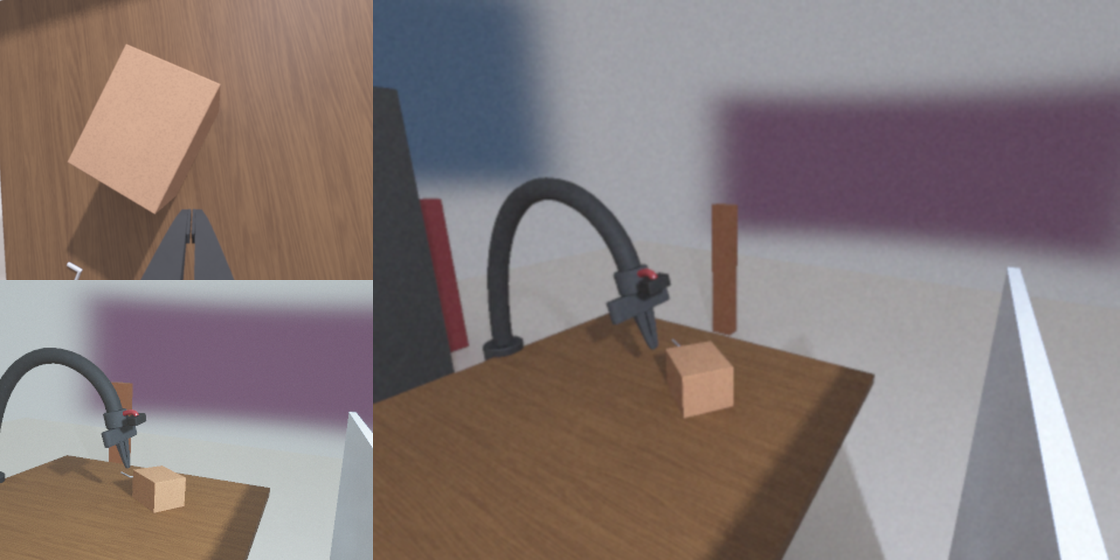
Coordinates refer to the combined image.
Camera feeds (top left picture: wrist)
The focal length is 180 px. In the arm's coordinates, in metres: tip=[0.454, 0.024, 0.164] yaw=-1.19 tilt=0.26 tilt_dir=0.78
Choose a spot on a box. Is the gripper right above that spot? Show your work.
Box: pixel (147, 128)
Going straight down, the gripper lands at: (202, 190)
Error right in the image ≈ -0.042 m
Error up in the image ≈ 0.070 m
Image right, in the arm's axes = (cos(yaw), sin(yaw)) = (cos(-1.19), sin(-1.19)) = (0.372, -0.928)
Image up, in the arm's axes = (-sin(yaw), cos(yaw)) = (0.928, 0.372)
Move = error right * image right + error up * image up = -0.042 * (0.372, -0.928) + 0.070 * (0.928, 0.372) = (0.049, 0.065) m
New position = tip + move = (0.454, 0.024) + (0.049, 0.065) = (0.503, 0.089) m
Distance to move = sqrt(0.049^2 + 0.065^2) = 0.081 m
Lined up (within 0.02 m)? 0.081 >= 0.02, so no
